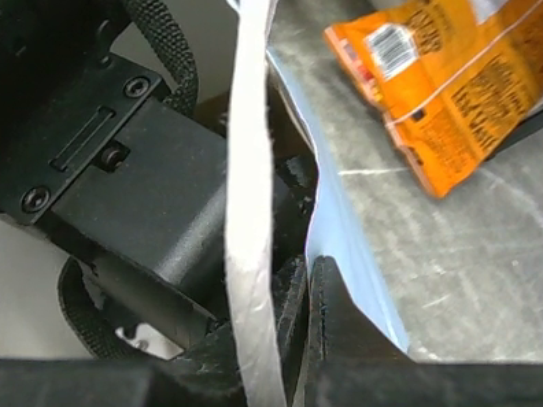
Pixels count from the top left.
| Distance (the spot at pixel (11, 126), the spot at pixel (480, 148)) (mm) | 393 |
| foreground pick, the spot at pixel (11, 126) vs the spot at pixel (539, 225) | spot at pixel (11, 126) |
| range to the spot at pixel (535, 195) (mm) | 512 |
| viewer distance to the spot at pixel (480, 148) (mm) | 452 |
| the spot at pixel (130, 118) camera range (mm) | 144 |
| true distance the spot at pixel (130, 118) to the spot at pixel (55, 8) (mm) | 31 |
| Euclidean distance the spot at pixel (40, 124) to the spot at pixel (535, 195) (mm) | 485 |
